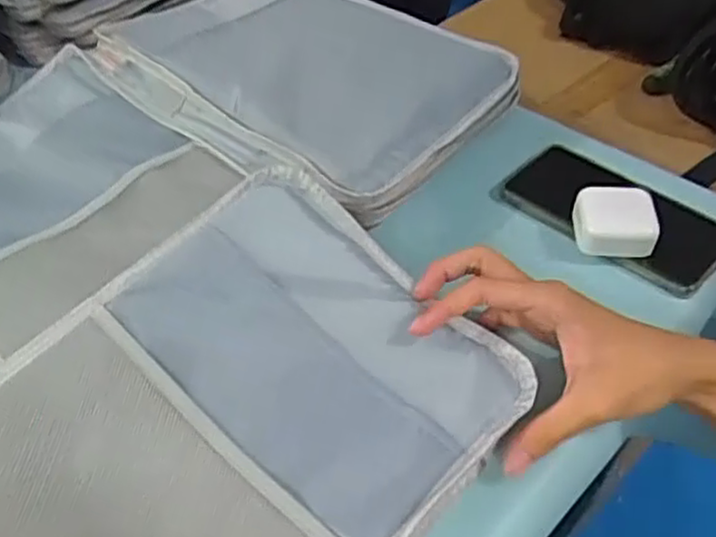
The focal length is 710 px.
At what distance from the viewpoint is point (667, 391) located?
411mm

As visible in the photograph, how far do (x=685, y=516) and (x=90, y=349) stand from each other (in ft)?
3.421

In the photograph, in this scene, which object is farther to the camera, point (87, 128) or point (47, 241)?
point (87, 128)

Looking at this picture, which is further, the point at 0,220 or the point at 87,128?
the point at 87,128

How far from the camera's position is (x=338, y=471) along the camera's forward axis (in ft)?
1.254

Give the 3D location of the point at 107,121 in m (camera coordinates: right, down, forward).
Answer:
(-0.200, -0.117, 0.562)

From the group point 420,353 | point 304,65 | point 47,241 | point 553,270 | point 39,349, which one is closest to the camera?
point 39,349

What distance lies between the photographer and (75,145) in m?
0.547

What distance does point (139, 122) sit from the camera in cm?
56.2

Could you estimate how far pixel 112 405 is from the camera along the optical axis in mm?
378

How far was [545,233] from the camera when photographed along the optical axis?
0.557 meters

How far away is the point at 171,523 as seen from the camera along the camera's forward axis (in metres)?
0.355

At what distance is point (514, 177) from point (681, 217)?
0.413ft

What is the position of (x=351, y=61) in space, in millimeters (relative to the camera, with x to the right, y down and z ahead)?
(-6, -174, 606)

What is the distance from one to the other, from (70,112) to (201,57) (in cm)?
11.5

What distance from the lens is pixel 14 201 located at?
51.4 centimetres

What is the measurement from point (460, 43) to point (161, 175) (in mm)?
279

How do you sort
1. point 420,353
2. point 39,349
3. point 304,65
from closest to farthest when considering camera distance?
point 39,349
point 420,353
point 304,65

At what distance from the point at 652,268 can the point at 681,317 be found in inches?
1.57

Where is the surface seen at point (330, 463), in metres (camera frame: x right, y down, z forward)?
(-0.015, 0.107, 0.384)

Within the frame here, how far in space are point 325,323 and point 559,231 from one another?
0.223 m

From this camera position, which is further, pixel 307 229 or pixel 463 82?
pixel 463 82

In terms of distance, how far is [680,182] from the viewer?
1.967 ft
